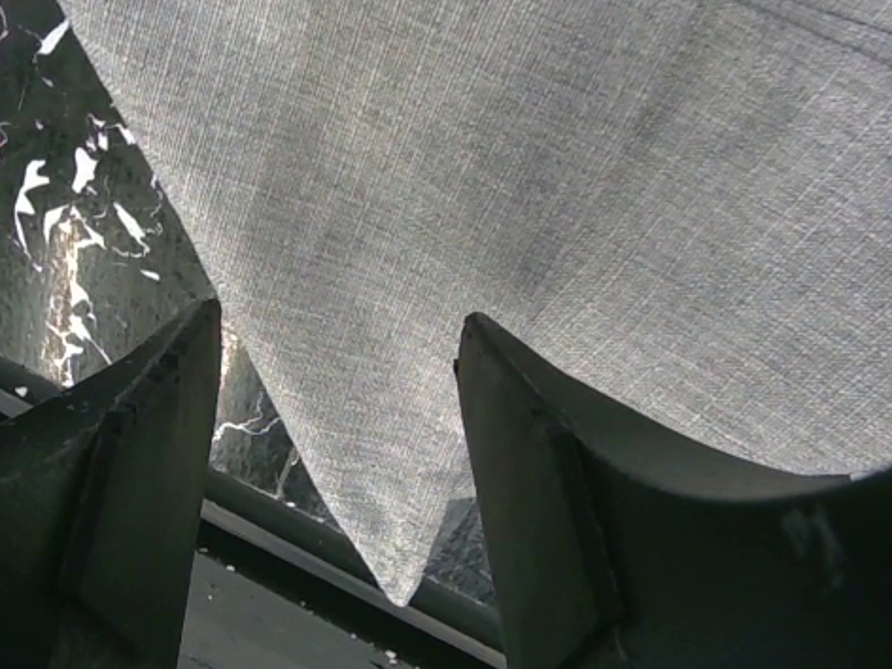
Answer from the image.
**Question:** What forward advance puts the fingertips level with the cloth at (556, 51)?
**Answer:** The cloth: 1.5 inches.

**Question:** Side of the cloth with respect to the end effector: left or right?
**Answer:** I'm going with right.

